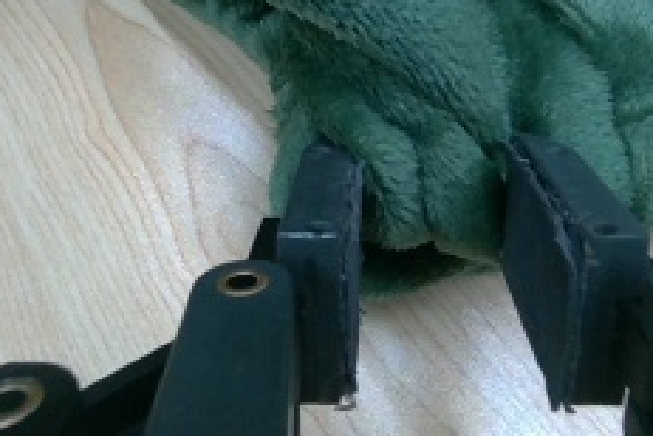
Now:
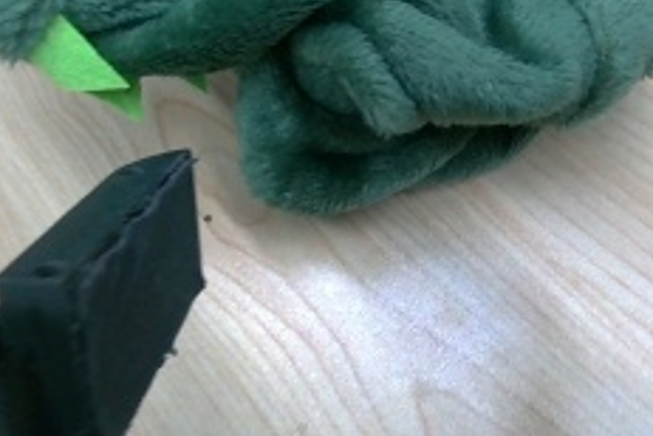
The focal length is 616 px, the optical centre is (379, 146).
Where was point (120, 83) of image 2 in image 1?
moved
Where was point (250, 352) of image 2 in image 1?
hidden
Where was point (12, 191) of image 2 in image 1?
[27, 224]
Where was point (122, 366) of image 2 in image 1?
on the gripper
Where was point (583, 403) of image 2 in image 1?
out of view
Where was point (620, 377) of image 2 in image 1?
out of view
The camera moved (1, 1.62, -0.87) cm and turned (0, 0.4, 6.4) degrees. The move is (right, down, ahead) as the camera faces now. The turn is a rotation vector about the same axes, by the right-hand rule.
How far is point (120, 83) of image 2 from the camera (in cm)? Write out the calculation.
In image 1: it moved, so can't triangulate
Estimated depth ≈ 11.5 cm
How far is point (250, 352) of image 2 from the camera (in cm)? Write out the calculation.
In image 1: hidden, so can't triangulate
Estimated depth ≈ 13.4 cm
